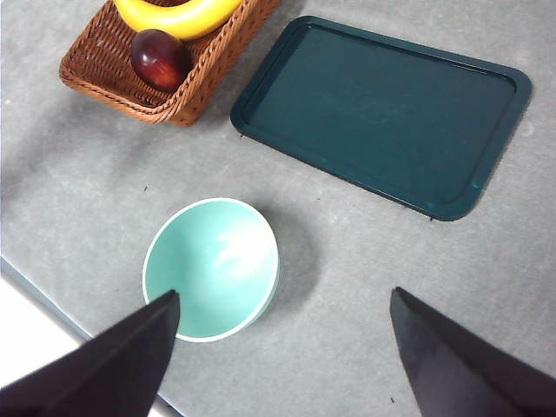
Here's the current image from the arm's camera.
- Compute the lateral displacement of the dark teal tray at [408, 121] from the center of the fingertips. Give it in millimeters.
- 119 millimeters to the right
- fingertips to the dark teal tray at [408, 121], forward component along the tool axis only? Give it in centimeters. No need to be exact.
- about 28 centimeters
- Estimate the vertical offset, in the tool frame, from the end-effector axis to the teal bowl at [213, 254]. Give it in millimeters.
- 108 millimeters down
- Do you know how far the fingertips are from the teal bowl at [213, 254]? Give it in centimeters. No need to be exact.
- about 27 centimeters
